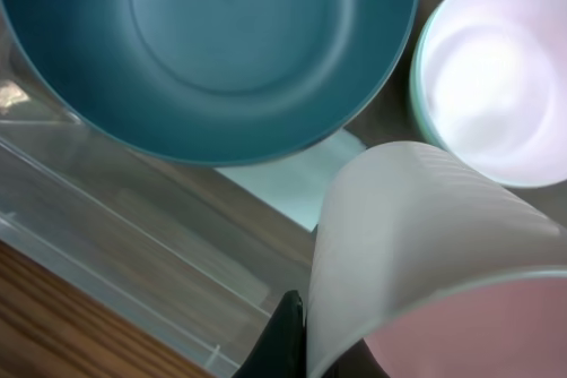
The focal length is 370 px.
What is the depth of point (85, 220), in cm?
24.3
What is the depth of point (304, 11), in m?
0.227
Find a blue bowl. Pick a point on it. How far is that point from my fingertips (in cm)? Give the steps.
Where the fingertips would meet: at (316, 307), depth ~ 9.5 cm
Blue bowl: at (219, 65), depth ~ 22.5 cm
Ahead = object depth - fingertip depth = 22.5 - 9.5 = 13.0 cm
Right of the fingertips ~ -6.0 cm
Down from the fingertips ~ -10.1 cm
Straight-line distance = sqrt(ahead**2 + right**2 + down**2) = sqrt(13.0**2 + (-6.0)**2 + (-10.1)**2) = 17.5 cm
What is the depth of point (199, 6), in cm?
22.3
